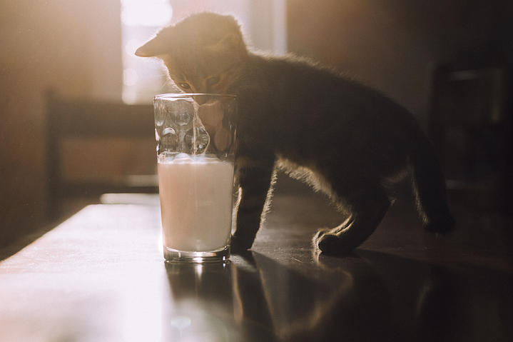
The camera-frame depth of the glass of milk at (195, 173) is 56.1 cm.
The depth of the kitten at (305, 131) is 64.0 cm.
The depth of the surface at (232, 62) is 66.3 cm.
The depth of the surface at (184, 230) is 56.5 cm.
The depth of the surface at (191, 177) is 56.1 cm.
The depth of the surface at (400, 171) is 63.7 cm.
